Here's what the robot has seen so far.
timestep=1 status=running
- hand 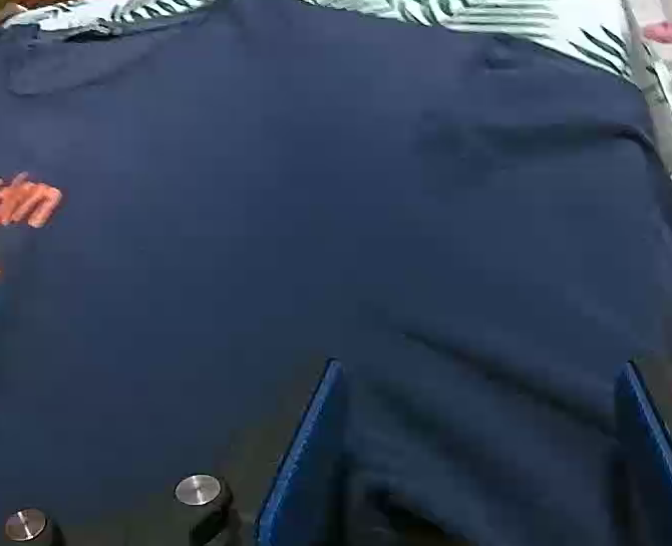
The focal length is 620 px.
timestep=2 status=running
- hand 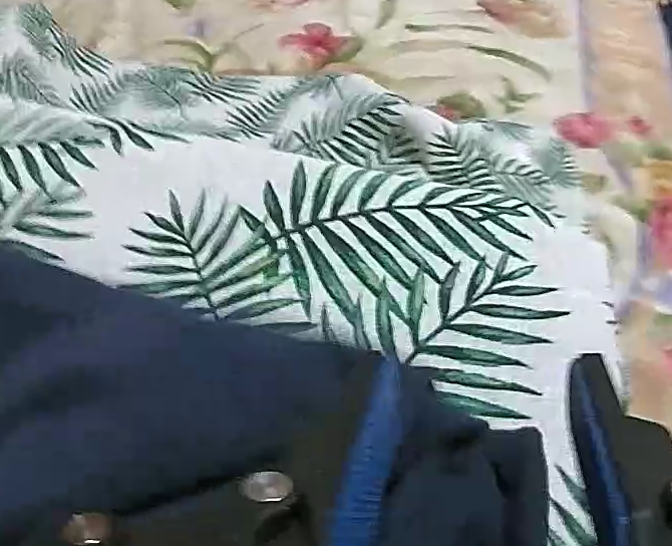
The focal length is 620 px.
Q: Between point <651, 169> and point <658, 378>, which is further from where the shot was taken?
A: point <651, 169>
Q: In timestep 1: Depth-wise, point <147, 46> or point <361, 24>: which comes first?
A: point <361, 24>
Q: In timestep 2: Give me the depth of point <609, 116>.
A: 77.5 centimeters
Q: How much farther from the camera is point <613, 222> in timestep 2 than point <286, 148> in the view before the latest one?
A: 40.8 centimeters
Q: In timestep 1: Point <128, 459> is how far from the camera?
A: 16.7 centimeters
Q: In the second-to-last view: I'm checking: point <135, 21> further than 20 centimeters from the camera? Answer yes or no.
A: yes
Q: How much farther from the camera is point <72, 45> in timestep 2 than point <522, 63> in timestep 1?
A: 51.2 centimeters
